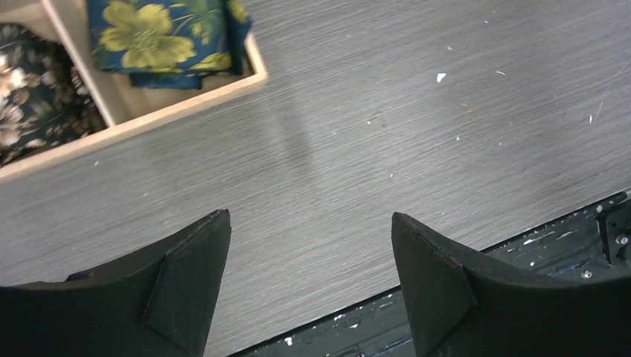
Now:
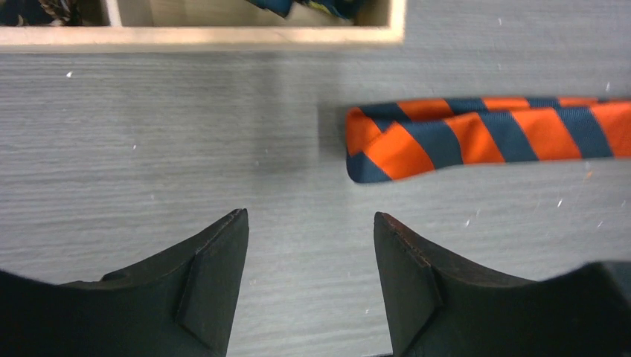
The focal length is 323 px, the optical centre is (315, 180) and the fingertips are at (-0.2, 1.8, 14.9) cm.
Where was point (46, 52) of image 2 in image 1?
[82, 154]
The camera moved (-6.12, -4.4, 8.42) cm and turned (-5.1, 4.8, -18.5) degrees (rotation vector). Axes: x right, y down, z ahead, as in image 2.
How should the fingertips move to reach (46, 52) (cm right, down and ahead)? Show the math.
Match in image 1: (82, 154)
Lens distortion: small, but the parallax is too slight for a reliable depth
Estimated depth ≈ 14.5 cm
Right of the camera ≈ -12.3 cm
Down from the camera ≈ -5.9 cm
Offset = (right, down, depth) - fingertips = (-12.3, -5.9, 14.5) - (-0.2, 1.8, 14.9) = (-12.1, -7.7, -0.4) cm
Between the fingers? no
